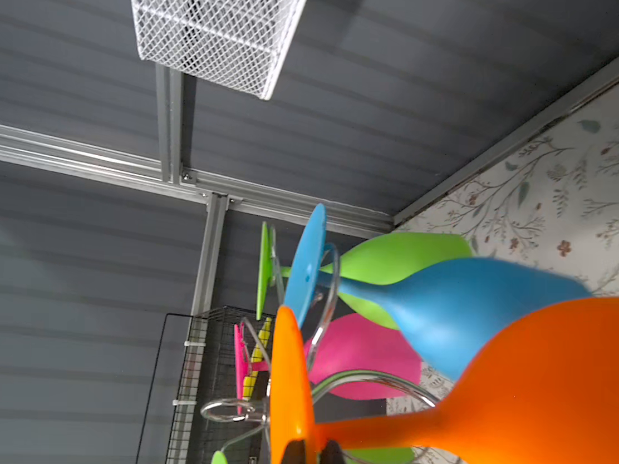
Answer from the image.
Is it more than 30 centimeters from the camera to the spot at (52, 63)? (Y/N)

Y

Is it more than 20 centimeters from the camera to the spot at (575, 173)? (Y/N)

Y

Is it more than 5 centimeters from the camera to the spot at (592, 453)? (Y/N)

Y

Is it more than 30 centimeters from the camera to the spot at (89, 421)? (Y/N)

Y

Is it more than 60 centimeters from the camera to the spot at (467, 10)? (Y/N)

N

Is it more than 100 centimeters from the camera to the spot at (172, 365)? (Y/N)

N

